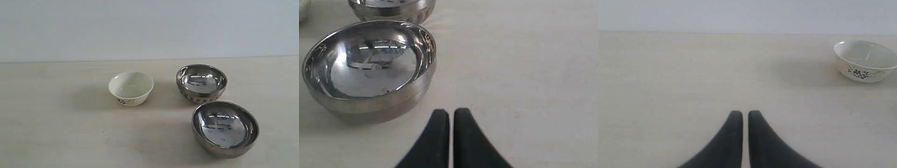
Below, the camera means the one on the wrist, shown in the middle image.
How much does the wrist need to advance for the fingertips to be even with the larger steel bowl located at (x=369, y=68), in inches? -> approximately 10.0 inches
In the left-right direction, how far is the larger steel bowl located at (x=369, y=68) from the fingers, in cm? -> left 10.3 centimeters
